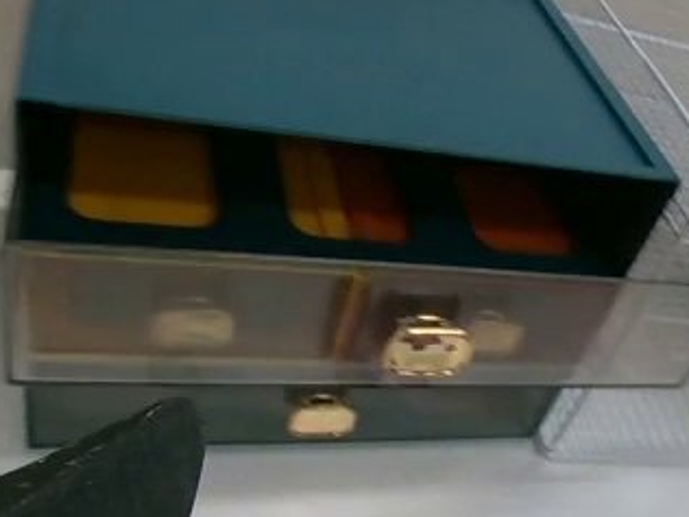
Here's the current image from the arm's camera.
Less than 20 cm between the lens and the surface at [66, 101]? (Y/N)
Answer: N
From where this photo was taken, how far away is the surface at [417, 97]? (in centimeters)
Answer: About 45.0 cm.
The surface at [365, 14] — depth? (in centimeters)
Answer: It's 51.3 cm away.
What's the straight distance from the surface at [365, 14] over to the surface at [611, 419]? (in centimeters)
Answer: Somewhere around 34.6 cm.
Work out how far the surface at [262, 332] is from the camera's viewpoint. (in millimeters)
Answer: Estimated at 472 mm.
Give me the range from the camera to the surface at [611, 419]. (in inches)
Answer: That's 24.7 in.
